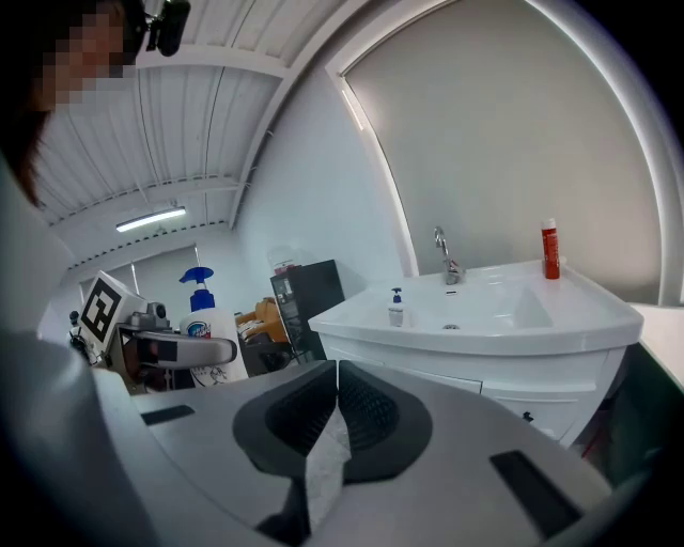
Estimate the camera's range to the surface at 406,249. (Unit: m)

0.915 m

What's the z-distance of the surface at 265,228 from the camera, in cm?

207.4 cm

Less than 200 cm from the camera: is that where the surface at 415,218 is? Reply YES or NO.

YES

